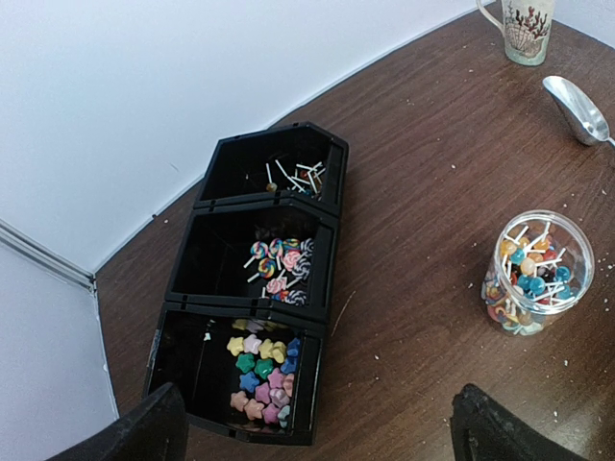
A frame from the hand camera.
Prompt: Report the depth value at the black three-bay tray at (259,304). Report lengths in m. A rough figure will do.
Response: Roughly 0.29 m from the viewpoint.

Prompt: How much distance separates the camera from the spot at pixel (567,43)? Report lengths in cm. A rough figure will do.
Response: Around 42 cm.

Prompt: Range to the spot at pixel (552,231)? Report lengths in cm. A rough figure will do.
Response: About 23 cm.

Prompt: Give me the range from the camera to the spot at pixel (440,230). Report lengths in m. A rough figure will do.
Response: Around 0.35 m.

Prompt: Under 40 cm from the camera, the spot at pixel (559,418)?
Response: Yes

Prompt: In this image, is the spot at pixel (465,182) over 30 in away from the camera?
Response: No

